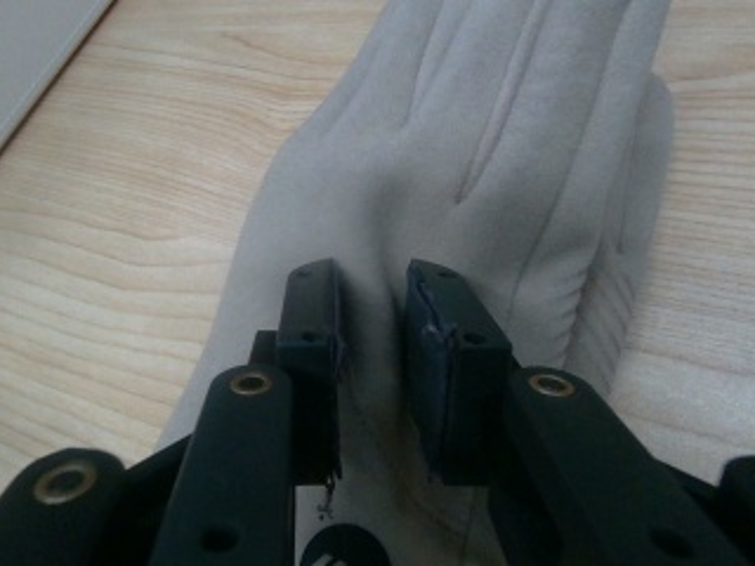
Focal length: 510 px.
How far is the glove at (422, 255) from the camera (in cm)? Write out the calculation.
Real size ≈ 9.2 cm
Edges: (259, 192), (624, 333)
Apparent size = √((624 - 259)² + (333 - 192)²) = 391 px
Depth = focal length · real size / apparent size = 510 · 9.2 / 391 = 12.0 cm
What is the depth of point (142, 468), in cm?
6.5
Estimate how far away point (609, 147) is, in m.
0.106
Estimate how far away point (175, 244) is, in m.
0.167
